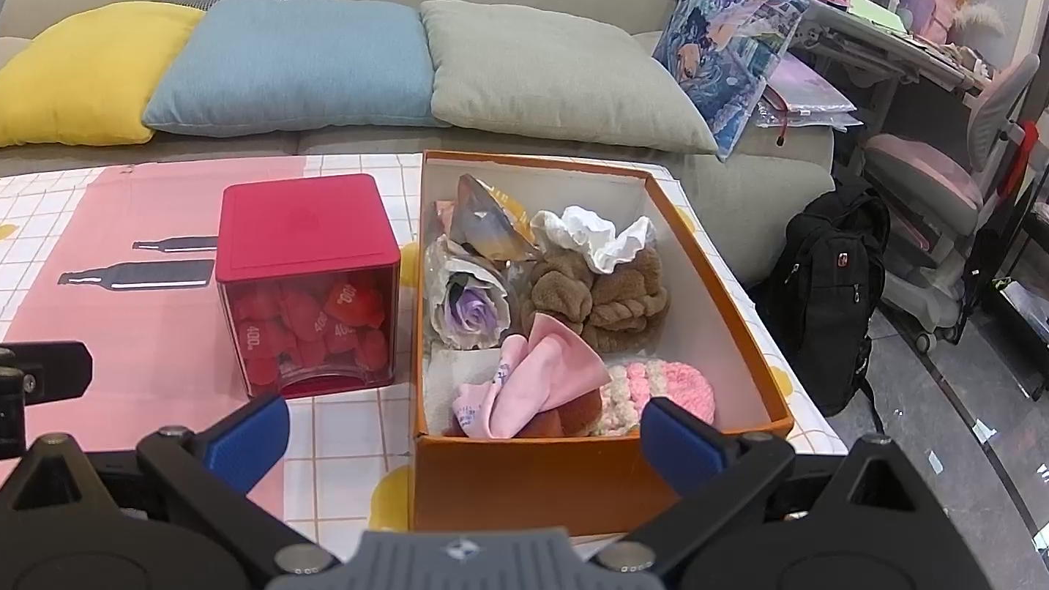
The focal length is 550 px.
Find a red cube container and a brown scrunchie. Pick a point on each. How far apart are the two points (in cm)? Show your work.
Red cube container: at (307, 282), depth ≈ 33.8 cm
Brown scrunchie: at (595, 293), depth ≈ 40.4 cm
Difference across the image ≈ 19.7 cm
Depth difference = 40.4 - 33.8 = 6.6 cm
Straight-line distance = √(difference across the image² + depth difference²) = √(19.7² + 6.6²) = 20.8 cm
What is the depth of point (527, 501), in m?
0.278
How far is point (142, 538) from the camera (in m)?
0.051
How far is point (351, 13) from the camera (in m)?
0.838
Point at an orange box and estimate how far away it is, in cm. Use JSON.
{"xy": [593, 483], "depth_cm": 27.1}
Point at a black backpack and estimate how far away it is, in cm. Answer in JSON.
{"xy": [826, 289], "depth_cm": 81.6}
